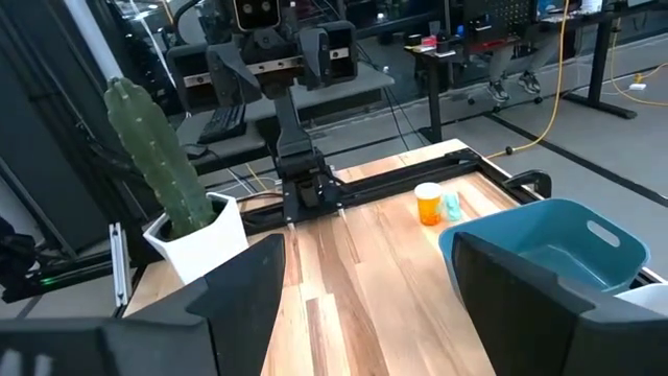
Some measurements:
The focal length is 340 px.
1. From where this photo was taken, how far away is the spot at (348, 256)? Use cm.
Estimated at 58.3 cm.
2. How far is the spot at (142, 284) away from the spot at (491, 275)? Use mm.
Somewhere around 710 mm.
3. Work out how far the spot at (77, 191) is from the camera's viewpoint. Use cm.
The camera is 251.6 cm from the spot at (77, 191).
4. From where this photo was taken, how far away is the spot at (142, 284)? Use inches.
25.1 in or so.
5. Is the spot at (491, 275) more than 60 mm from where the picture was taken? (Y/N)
Y
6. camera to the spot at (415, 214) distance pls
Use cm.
64.4 cm or so.
